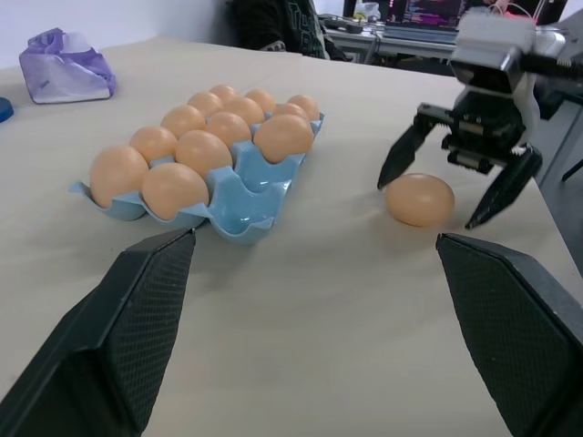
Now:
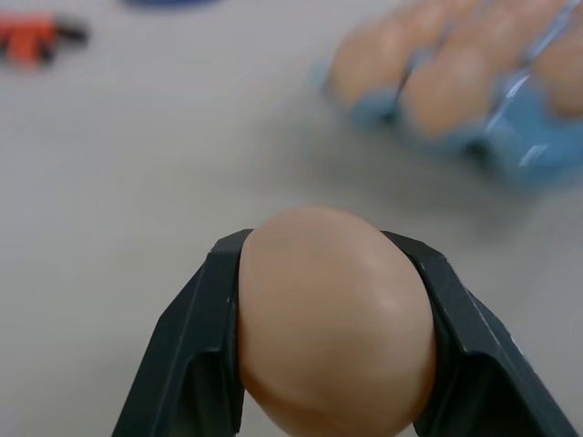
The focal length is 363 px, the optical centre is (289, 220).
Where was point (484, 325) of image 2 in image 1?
on the gripper
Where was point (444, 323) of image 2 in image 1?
on the gripper
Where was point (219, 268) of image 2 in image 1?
on the gripper
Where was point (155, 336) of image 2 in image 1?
on the gripper
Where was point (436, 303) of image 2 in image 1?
on the gripper
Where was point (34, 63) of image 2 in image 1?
out of view
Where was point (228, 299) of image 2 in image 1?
on the gripper
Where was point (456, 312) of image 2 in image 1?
on the gripper
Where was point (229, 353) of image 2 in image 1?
on the gripper
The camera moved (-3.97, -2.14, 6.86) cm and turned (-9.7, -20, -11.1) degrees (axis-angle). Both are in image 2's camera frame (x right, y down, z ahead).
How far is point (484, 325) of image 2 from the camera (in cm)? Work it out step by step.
Same point in image 1: it moves with the camera, so can't triangulate
Estimated depth ≈ 6.0 cm
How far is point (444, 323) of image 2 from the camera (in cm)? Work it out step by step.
Same point in image 1: it moves with the camera, so can't triangulate
Estimated depth ≈ 6.0 cm
